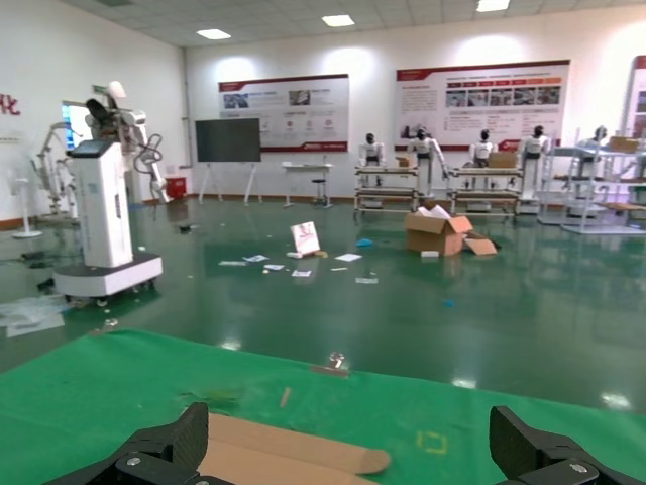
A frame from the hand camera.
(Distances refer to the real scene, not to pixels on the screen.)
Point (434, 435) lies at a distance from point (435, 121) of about 6.58 metres.
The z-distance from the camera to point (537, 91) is 6.08 metres.
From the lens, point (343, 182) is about 7.17 metres away.
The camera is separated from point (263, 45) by 6.82 metres.
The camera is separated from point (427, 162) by 6.48 metres.
